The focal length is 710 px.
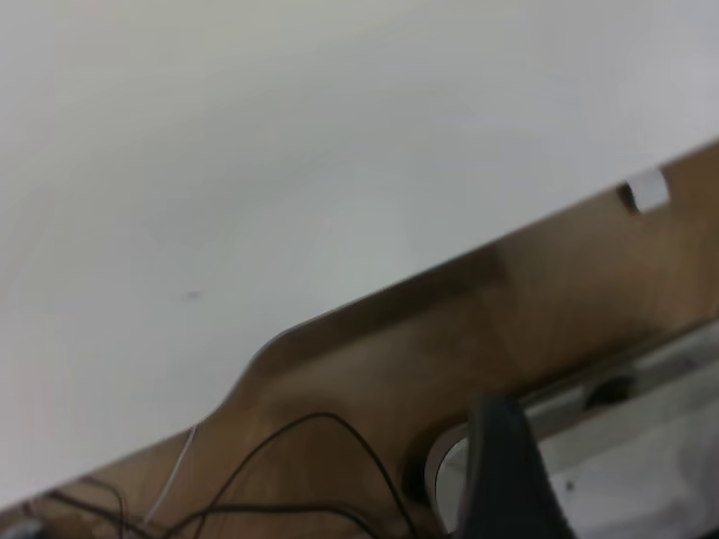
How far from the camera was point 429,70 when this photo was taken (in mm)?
376

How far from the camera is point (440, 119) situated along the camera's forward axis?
37.1 centimetres

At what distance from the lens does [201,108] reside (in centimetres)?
37.7

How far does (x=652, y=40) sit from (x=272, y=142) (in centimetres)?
20.1

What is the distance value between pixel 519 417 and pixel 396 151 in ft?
0.89

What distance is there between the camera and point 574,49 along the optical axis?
372 millimetres

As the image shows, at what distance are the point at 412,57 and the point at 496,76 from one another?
0.147 feet

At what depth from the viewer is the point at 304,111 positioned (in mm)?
375

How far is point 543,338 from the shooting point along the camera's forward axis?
1.529ft

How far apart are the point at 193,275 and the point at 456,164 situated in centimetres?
14.5

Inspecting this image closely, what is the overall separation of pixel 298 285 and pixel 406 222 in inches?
2.48

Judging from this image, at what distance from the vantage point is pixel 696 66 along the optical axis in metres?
0.37

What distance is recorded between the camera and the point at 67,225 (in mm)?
370

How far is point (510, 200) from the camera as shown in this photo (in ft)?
1.19

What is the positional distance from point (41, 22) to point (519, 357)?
0.34 metres

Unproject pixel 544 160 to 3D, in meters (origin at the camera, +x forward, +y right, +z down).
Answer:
(0.364, 0.093, -0.055)

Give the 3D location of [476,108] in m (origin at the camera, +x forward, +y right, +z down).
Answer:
(0.371, 0.060, -0.083)

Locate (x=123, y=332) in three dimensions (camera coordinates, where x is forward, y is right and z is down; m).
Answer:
(0.359, -0.118, 0.032)
